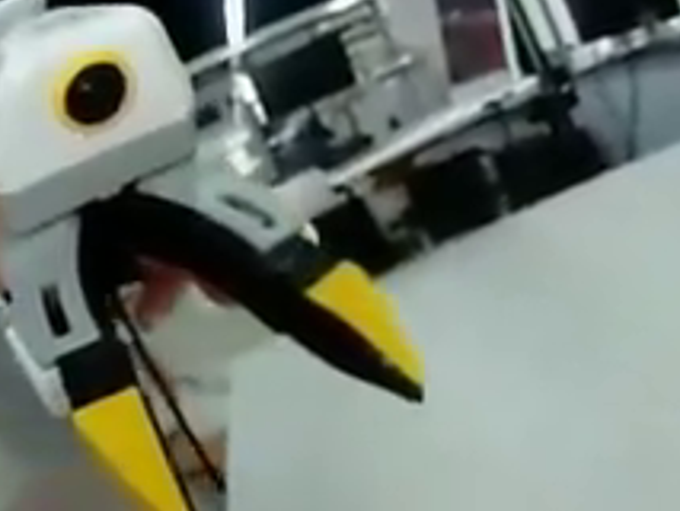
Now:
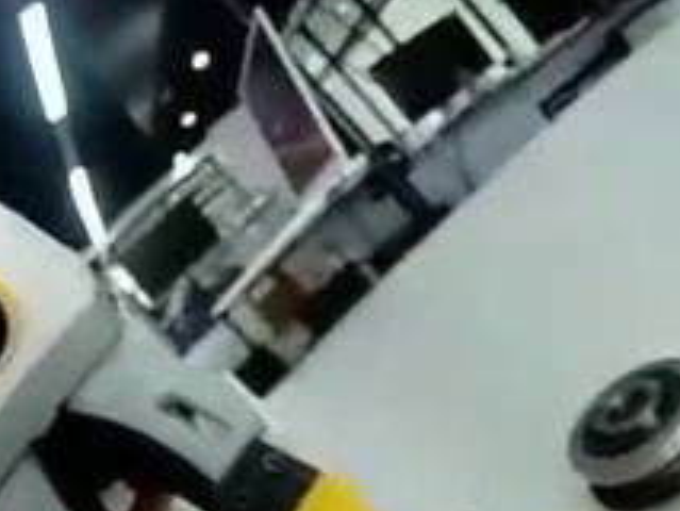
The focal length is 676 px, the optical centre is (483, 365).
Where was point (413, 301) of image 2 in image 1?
[542, 264]
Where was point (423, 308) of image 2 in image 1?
[551, 279]
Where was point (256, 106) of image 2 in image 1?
out of view
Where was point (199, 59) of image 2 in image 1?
out of view
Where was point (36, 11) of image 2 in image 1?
out of view
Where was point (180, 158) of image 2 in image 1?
out of view
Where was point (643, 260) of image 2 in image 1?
out of view
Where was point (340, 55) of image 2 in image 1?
out of view
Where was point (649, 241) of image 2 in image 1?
out of view
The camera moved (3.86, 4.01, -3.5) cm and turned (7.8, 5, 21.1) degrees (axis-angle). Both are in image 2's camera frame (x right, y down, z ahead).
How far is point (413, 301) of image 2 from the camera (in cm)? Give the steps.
Match in image 1: (542, 264)
Lens distortion: small
With the camera's turn undone = (542, 264) rotated by (-7.8, -5, -21.1) degrees = (461, 351)
Parallax in y = 351 - 301 = 50 px
Pixels from centre = 351 - 365 = -14 px
Depth = (focal length × move down - pixels from centre × move ahead) / parallax = (676 × 4.01 - (-14) × (-3.5)) / 50 = (2710.76 - 49) / 50 = 2661.76 / 50 = 53.2 cm
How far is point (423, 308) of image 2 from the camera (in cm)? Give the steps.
Match in image 1: (551, 279)
Lens distortion: small
With the camera's turn undone = (551, 279) rotated by (-7.8, -5, -21.1) degrees = (474, 362)
Parallax in y = 362 - 308 = 54 px
Pixels from centre = 362 - 365 = -3 px
Depth = (focal length × move down - pixels from centre × move ahead) / parallax = (676 × 4.01 - (-3) × (-3.5)) / 54 = (2710.76 - 10.5) / 54 = 2700.26 / 54 = 50.0 cm
